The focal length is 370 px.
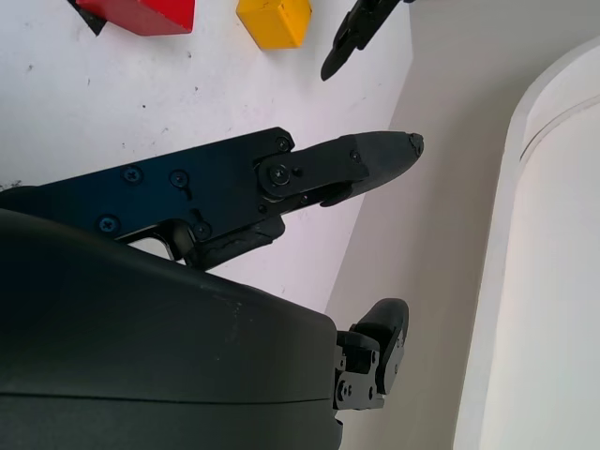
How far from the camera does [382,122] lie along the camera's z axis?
36.51 inches

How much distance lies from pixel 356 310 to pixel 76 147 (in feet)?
2.182

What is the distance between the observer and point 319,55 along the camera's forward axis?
0.540 m

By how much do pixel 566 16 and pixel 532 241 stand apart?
2.442ft

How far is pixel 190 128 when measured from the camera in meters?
0.328

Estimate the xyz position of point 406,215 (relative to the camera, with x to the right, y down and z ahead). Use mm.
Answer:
(239, -27, 896)

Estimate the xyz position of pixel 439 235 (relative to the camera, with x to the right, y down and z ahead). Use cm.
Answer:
(30.9, 2.3, 86.6)

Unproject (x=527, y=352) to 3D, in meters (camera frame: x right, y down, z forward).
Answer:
(0.446, 0.258, 0.742)

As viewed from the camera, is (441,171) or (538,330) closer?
(538,330)

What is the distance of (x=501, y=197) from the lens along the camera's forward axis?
0.779 m

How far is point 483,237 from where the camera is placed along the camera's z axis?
33.46 inches

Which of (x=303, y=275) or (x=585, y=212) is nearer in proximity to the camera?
(x=303, y=275)

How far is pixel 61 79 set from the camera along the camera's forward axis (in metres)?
0.222

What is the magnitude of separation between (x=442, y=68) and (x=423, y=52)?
0.089 metres

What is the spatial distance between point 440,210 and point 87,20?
0.814 meters

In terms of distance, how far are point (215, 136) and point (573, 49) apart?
1173 millimetres

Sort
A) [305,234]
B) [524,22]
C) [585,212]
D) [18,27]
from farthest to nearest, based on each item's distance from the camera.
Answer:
[524,22]
[585,212]
[305,234]
[18,27]

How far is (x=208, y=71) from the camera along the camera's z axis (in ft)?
1.106

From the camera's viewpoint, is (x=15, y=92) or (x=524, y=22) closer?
(x=15, y=92)

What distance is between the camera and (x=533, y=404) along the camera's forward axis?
0.696 metres

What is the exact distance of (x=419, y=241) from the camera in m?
0.865

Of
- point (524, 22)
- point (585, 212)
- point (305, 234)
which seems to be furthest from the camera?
point (524, 22)

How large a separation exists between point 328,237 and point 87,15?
0.526 m
